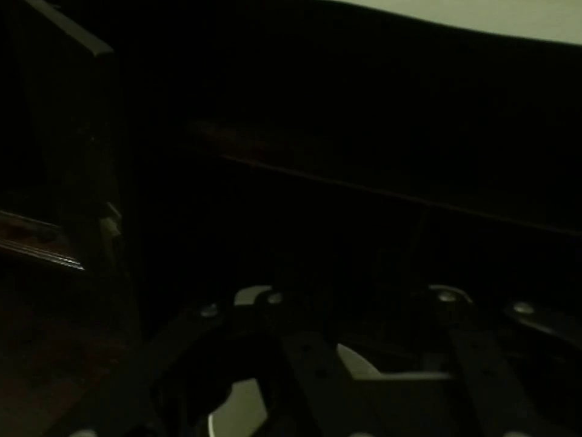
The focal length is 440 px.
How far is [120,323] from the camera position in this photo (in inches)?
12.43

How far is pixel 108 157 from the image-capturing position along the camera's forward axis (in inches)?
8.02

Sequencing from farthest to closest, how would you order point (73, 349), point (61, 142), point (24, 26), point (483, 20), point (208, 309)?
point (73, 349) → point (61, 142) → point (24, 26) → point (483, 20) → point (208, 309)

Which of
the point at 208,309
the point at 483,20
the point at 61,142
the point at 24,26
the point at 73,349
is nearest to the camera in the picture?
the point at 208,309

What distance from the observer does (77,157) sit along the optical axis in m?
0.248

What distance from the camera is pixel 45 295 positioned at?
0.342 m

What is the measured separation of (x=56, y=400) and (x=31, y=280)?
117mm

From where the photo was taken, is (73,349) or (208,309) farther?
(73,349)

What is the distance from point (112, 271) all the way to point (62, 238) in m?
0.150

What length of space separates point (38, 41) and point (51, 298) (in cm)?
20.1

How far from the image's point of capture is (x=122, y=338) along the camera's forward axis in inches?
12.57

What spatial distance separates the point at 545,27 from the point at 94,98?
194mm

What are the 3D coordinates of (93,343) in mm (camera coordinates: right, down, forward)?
(-144, 91, 314)

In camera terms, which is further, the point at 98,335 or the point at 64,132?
the point at 98,335

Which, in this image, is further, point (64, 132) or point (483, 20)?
point (64, 132)

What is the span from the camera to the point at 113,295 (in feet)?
0.988

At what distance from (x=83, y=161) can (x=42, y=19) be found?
0.073 metres

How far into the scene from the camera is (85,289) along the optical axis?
352 millimetres

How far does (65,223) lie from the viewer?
0.349m

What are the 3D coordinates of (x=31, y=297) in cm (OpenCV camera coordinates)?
(-20.6, 6.3, 33.9)

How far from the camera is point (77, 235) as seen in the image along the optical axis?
0.324 meters

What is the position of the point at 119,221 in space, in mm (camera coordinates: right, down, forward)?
(-90, 1, 226)

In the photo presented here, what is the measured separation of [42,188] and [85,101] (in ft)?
0.944
